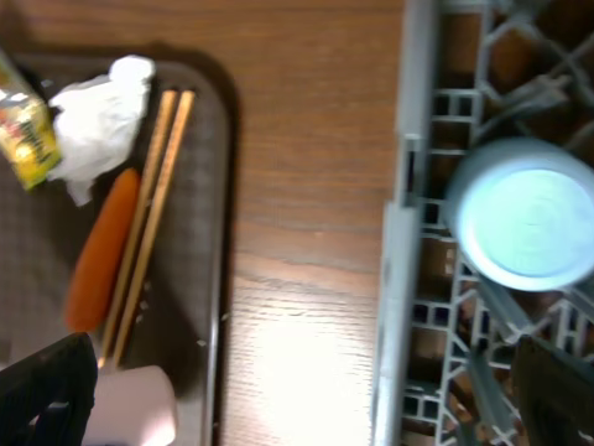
[request] If the robot grabbed at the view's centre and missed the brown tray near (0,234), on which side of the brown tray near (0,234) did that attempt land, right or left?
[reply] right
[request] Should a person facing the camera turn left to look at the carrot?
[reply] no
[request] Suppose a robot must pull the brown tray near (0,234), not push it, so it ends up further off-centre in the image. Which side of the brown tray near (0,234) should the gripper hold, left or right?
[reply] left
[request] When adding a border on one side to centre the carrot, which side is left without a border, left or right?
[reply] right
